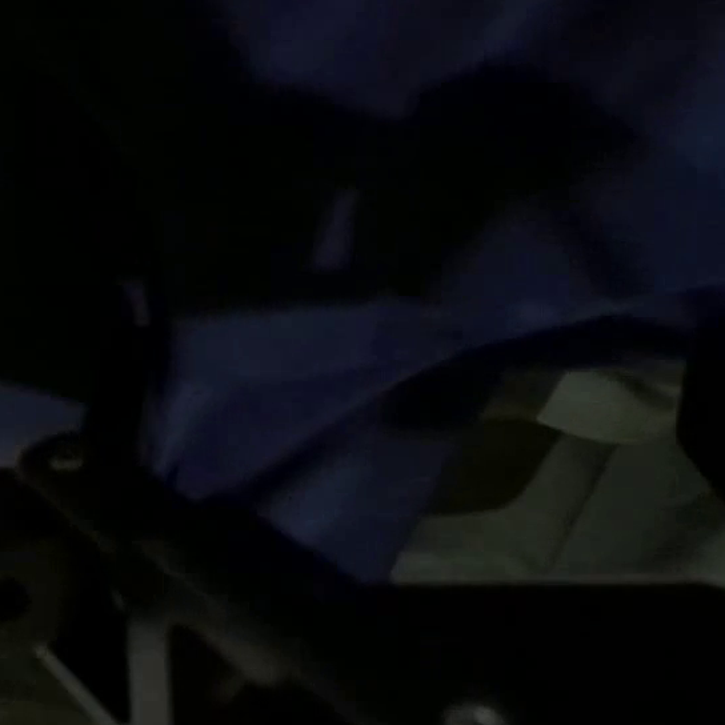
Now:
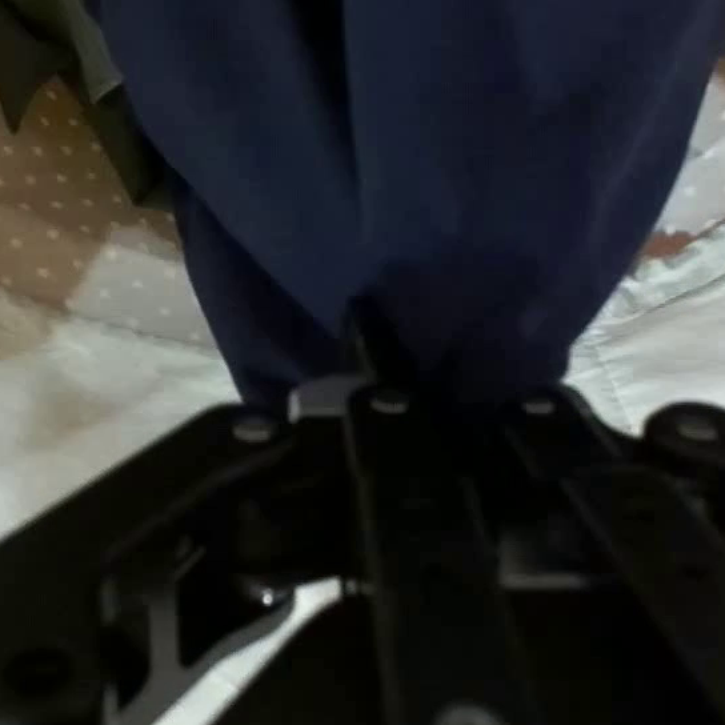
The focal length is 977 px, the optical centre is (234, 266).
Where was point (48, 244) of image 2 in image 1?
out of view
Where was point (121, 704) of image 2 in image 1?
on the gripper
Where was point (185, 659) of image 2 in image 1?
on the gripper
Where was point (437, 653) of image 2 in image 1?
on the gripper
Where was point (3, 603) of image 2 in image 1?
on the gripper
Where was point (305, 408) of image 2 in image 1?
on the gripper
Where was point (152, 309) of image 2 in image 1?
out of view
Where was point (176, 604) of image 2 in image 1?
on the gripper
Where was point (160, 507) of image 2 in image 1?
on the gripper
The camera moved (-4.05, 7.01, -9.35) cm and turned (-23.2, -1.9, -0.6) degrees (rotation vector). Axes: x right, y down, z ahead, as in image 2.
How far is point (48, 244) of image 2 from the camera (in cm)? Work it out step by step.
Match in image 1: out of view, so can't triangulate
Depth: about 39.4 cm
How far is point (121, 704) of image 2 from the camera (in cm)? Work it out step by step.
Match in image 1: it moves with the camera, so can't triangulate
Depth: about 9.4 cm
